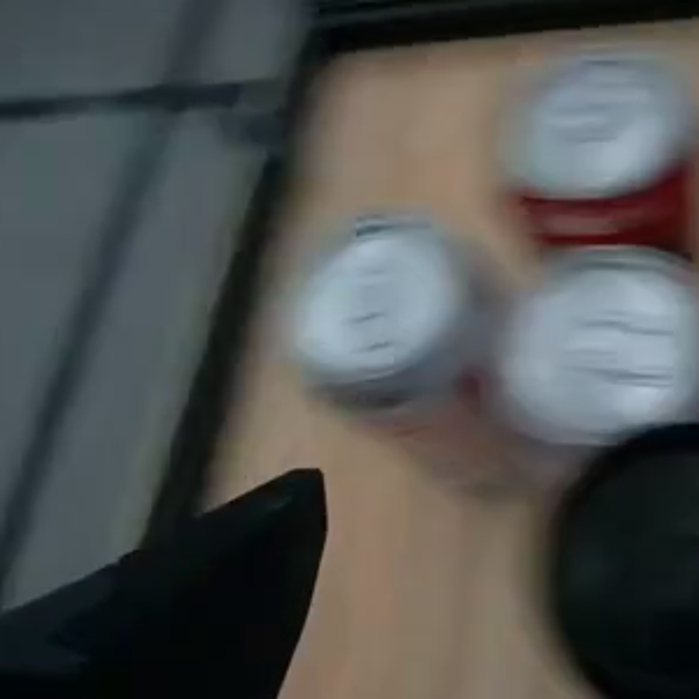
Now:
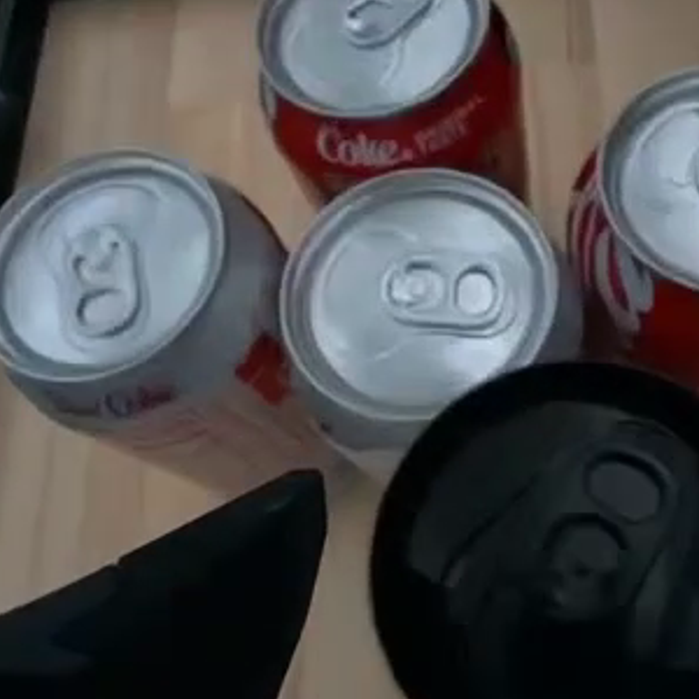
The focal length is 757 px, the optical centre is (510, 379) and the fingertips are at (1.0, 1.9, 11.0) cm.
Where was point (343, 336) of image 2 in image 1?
[538, 373]
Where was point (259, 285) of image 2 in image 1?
[478, 327]
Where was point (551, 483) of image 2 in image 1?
[673, 508]
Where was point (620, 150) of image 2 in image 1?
out of view
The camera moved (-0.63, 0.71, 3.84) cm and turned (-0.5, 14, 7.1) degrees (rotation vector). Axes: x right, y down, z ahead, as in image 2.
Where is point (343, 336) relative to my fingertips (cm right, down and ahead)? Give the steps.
In image 1: (538, 373)
Lens distortion: small
Without the rotation = (538, 373) rotated by (0.5, -14, -7.1) degrees = (350, 374)
Disparity in y = 374 - 336 = 38 px
Pixels from centre = 374 - 379 = -5 px
Depth = (focal length · move down - pixels from centre · move ahead) / disparity = (757 · 0.71 - (-5) · 3.84) / 38 = (537.47 - (-19.2)) / 38 = 556.67 / 38 = 14.6 cm
Right of the camera = (x - centre x) · depth / focal length = (343 - 510) · 14.6 / 757 = -3.2 cm
Down from the camera = (y - centre y) · depth / focal length = (336 - 379) · 14.6 / 757 = -0.8 cm
From the fingertips = (right, down, depth) - fingertips = (-3.2, -0.8, 14.6) - (1.0, 1.9, 11.0) = (-4.2, -2.7, 3.6) cm
Would the fingertips close on that exact spot? no
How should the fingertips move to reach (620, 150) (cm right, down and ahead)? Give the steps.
In image 1: out of view, so can't triangulate
Depth by eye ≈ 15.3 cm
Right of the camera = (x - centre x) · depth / focal length = (620 - 510) · 15.3 / 757 = 2.2 cm
Down from the camera = (y - centre y) · depth / focal length = (150 - 379) · 15.3 / 757 = -4.6 cm
From the fingertips = (right, down, depth) - fingertips = (2.2, -4.6, 15.3) - (1.0, 1.9, 11.0) = (1.2, -6.5, 4.3) cm
Would the fingertips close on that exact spot? no
